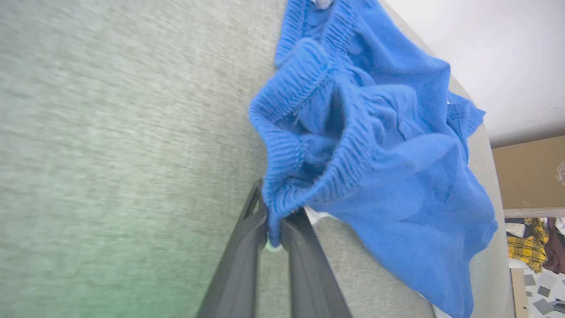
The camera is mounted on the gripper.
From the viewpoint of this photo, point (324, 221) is 0.131 m away.
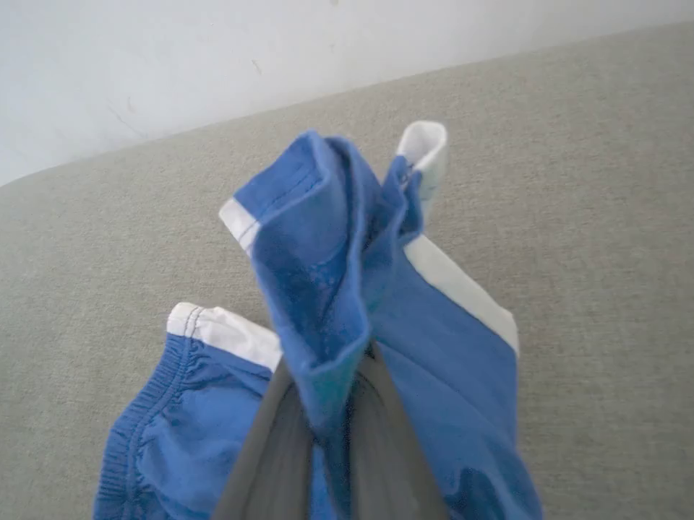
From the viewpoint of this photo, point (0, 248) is 0.374 m away.
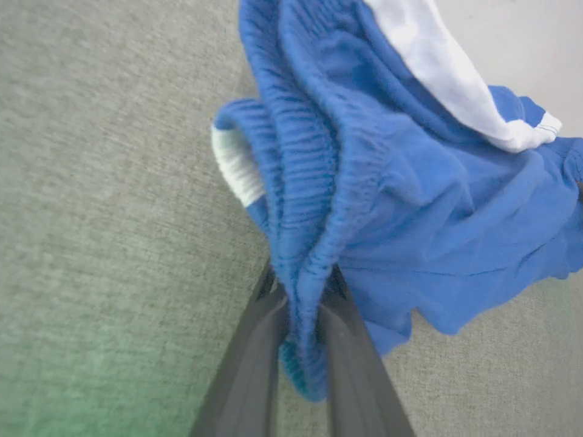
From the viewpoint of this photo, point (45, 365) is 0.074 m away.
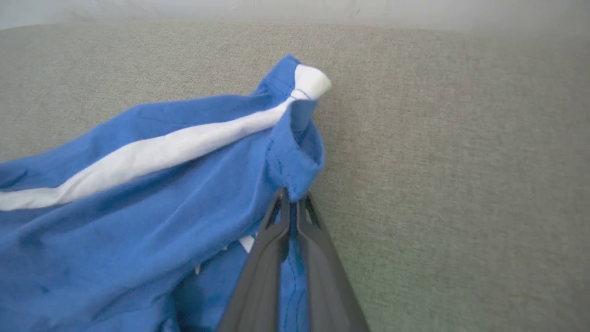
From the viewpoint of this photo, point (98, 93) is 0.203 m away.
